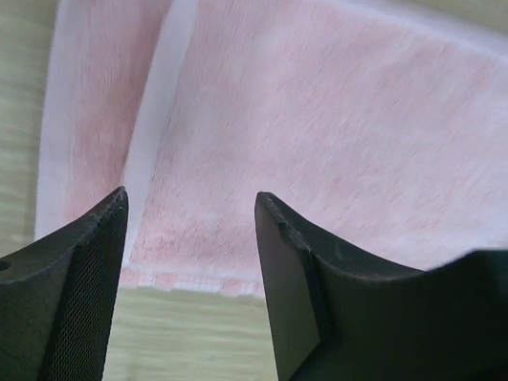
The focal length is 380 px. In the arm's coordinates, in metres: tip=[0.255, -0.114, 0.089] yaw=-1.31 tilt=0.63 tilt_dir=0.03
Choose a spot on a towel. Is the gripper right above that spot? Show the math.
Towel: pixel (341, 99)
Spot straight below the gripper: (174, 152)
Offset right in the image ≈ 0.101 m
Offset up in the image ≈ 0.029 m
Image right, in the arm's axes = (cos(yaw), sin(yaw)) = (cos(-1.31), sin(-1.31)) = (0.258, -0.966)
Image up, in the arm's axes = (-sin(yaw), cos(yaw)) = (0.966, 0.258)
Move = offset right * image right + offset up * image up = 0.101 * (0.258, -0.966) + 0.029 * (0.966, 0.258) = (0.054, -0.090) m
New position = tip + move = (0.255, -0.114) + (0.054, -0.090) = (0.309, -0.204) m
Length of the move = sqrt(0.054^2 + (-0.090)^2) = 0.105 m
Lined up (within 0.02 m)? 0.105 >= 0.02, so no
